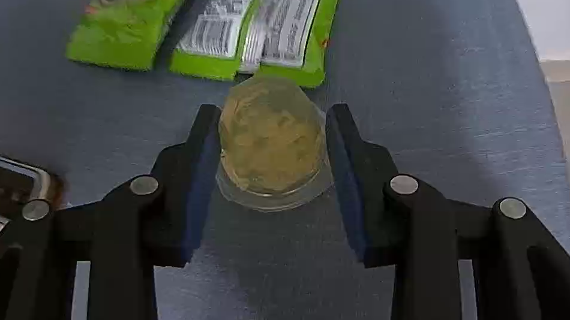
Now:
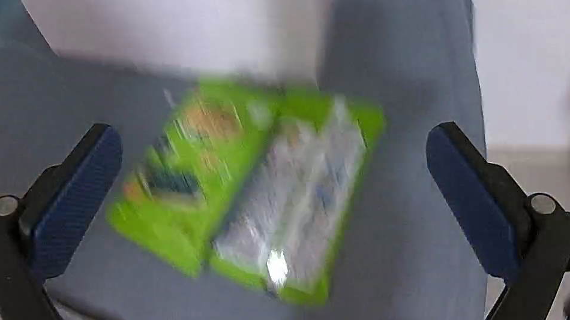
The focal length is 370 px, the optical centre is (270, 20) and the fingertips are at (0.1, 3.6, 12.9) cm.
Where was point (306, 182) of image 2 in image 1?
out of view
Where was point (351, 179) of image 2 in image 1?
out of view
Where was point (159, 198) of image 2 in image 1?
[116, 5]
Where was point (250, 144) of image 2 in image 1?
out of view
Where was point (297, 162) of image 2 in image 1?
out of view
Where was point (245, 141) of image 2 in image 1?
out of view
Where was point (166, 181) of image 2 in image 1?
out of view
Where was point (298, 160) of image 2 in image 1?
out of view
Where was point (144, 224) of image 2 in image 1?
[98, 35]
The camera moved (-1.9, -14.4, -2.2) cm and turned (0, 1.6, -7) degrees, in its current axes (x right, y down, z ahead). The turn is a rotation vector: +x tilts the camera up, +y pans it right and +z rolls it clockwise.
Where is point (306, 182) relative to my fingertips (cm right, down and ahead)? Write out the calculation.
Match in image 1: out of view, so can't triangulate
Estimated depth ≈ 22.9 cm
Right of the camera ≈ 2.4 cm
Down from the camera ≈ 10.8 cm
Offset = (right, down, depth) - fingertips = (2.4, 10.8, 22.9) - (0.1, 3.6, 12.9) = (2.3, 7.2, 10.0) cm
If I closed now, would that point be between the fingertips? no
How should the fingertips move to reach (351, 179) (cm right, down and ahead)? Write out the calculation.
Match in image 1: out of view, so can't triangulate
Estimated depth ≈ 22.9 cm
Right of the camera ≈ 5.5 cm
Down from the camera ≈ 10.8 cm
Offset = (right, down, depth) - fingertips = (5.5, 10.8, 22.9) - (0.1, 3.6, 12.9) = (5.4, 7.2, 10.0) cm
If I closed now, would that point be between the fingertips? no
